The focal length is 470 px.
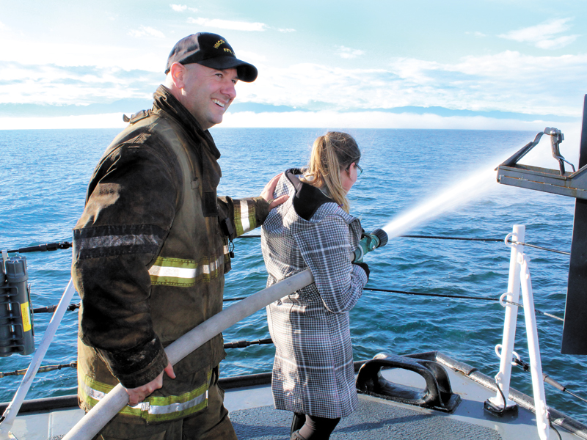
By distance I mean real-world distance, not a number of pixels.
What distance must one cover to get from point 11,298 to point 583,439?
4.36 meters

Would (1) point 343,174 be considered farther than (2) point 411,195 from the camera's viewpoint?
No

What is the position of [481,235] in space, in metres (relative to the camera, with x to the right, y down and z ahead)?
(8.71, 0.70, 21.75)

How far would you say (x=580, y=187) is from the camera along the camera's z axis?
182 centimetres

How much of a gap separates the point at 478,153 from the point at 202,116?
8118 centimetres

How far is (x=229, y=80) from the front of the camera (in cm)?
214

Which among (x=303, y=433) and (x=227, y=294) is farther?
(x=227, y=294)

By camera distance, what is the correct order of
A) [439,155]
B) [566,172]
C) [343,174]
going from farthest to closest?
[439,155]
[343,174]
[566,172]

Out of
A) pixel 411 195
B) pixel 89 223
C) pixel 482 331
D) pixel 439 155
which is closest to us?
pixel 89 223

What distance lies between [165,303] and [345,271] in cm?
103

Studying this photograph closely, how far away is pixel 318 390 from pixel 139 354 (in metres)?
1.35

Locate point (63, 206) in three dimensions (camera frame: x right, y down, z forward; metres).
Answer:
(-15.52, -0.92, 31.01)

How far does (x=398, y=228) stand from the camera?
5111 millimetres

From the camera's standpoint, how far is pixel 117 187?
1607 mm

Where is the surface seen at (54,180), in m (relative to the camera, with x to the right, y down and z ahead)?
(-24.26, -3.99, 46.65)

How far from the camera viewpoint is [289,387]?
9.14 ft

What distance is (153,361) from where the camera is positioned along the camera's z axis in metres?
1.70

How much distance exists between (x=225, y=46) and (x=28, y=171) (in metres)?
64.4

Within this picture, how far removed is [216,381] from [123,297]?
968 mm

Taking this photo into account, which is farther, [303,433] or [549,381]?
[549,381]

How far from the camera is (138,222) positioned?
162 cm

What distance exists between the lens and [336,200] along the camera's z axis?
8.90ft

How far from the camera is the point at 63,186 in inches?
1644
